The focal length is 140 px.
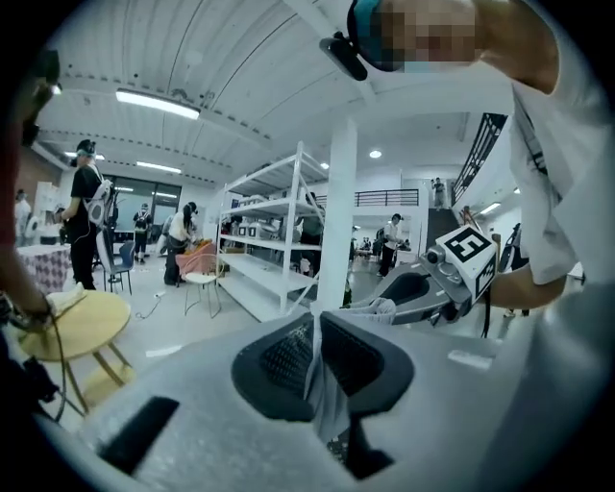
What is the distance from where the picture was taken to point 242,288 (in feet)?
7.268

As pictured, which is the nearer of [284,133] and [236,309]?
[236,309]

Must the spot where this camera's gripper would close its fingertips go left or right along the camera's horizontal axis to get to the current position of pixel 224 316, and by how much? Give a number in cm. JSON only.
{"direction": "left", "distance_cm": 112.4}

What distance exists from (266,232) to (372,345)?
6.584ft

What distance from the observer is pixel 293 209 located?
3.994ft

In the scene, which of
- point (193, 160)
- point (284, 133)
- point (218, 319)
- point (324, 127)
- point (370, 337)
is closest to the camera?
point (370, 337)

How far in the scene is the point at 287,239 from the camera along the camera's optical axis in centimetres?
122.3

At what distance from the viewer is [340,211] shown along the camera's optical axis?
1.461 meters

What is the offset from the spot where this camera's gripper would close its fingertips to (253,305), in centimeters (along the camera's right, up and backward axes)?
(-77.5, -77.4, -164.2)

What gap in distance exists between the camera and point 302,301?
6.218ft

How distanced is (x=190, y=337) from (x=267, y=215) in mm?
1928

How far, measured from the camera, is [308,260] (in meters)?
2.252

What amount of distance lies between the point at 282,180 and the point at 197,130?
2.097 metres

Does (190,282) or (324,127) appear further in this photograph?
(190,282)

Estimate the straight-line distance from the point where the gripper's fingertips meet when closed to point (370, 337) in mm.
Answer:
47

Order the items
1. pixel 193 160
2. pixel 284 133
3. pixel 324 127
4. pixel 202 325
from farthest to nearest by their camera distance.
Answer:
1. pixel 193 160
2. pixel 284 133
3. pixel 324 127
4. pixel 202 325

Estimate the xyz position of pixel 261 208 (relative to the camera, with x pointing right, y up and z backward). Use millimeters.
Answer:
(-564, 394, -1581)

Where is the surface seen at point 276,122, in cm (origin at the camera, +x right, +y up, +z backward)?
(-55.8, 190.9, -188.2)

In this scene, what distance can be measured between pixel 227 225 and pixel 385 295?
5.898m

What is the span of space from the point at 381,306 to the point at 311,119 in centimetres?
256.1

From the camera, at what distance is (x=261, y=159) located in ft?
9.933

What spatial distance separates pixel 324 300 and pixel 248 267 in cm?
111.7

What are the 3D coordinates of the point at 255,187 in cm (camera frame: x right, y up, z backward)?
(-91.9, 89.6, -220.1)

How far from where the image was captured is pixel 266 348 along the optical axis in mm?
69

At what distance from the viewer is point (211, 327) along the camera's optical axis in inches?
51.96

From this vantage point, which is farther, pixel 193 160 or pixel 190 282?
pixel 193 160

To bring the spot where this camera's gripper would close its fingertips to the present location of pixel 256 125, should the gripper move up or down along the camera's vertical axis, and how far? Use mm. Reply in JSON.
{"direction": "up", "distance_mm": 1998}
